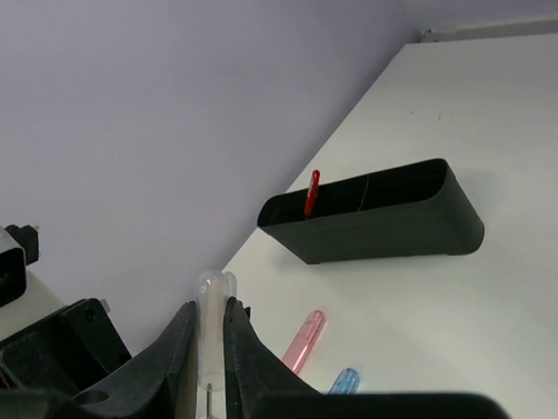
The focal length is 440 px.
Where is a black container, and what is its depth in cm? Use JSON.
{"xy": [410, 210], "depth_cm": 40.4}
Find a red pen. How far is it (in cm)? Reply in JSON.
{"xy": [311, 193], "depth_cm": 50.0}
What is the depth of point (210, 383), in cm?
15.3
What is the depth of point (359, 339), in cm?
47.4
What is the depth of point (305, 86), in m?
0.706
